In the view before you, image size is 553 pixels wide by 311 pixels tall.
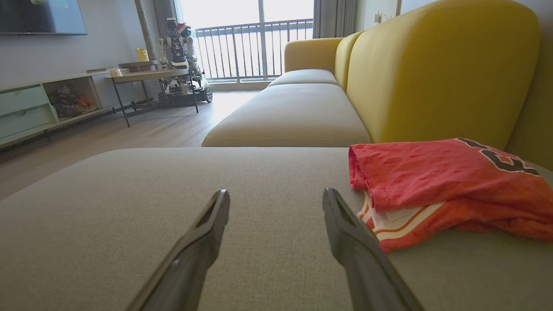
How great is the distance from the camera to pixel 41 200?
0.38 meters

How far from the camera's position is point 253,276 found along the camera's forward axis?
0.743 ft

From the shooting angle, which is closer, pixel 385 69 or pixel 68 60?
pixel 385 69

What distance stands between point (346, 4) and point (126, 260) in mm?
4011

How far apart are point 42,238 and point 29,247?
17 millimetres

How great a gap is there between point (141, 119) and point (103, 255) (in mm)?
2680

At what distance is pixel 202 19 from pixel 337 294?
463.1 centimetres

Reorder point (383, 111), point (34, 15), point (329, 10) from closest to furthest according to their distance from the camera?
point (383, 111) < point (34, 15) < point (329, 10)

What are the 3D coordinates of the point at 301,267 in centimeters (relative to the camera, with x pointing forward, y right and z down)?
(23.2, 2.6, 11.7)

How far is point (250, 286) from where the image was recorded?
21.8cm

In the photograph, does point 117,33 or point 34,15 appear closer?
point 34,15

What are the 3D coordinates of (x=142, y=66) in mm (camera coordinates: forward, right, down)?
(2848, -1623, -1082)

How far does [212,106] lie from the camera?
294.4cm

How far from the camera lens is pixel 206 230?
7.9 centimetres

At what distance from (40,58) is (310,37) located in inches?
132.17

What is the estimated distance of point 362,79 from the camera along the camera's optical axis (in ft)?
3.48

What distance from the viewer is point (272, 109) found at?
972 millimetres

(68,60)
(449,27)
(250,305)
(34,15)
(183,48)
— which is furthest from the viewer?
(183,48)

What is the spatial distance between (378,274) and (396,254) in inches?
8.40

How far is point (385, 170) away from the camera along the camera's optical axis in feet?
1.04

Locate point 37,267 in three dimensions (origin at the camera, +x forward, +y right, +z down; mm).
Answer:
(252, -290, 135)

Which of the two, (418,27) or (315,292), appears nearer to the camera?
(315,292)

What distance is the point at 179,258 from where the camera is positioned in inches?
2.67
